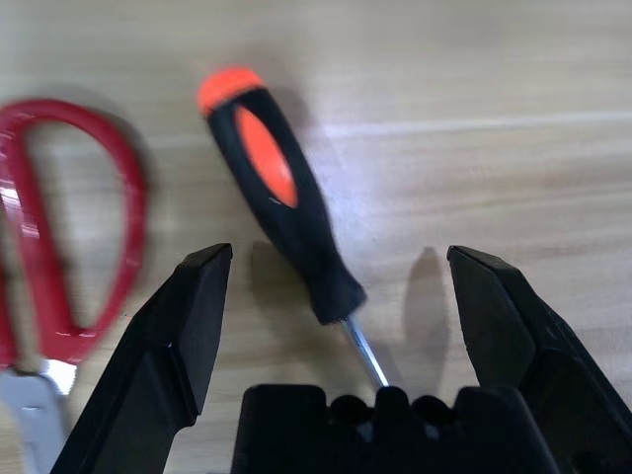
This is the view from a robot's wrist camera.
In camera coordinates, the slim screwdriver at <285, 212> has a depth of 0.116 metres.
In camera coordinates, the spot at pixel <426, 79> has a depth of 0.136 metres.
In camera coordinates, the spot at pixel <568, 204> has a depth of 0.139 metres.
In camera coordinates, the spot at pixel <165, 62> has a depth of 0.131 metres.
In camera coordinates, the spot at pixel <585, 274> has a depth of 0.140 metres.
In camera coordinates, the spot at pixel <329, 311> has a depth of 0.124 metres.
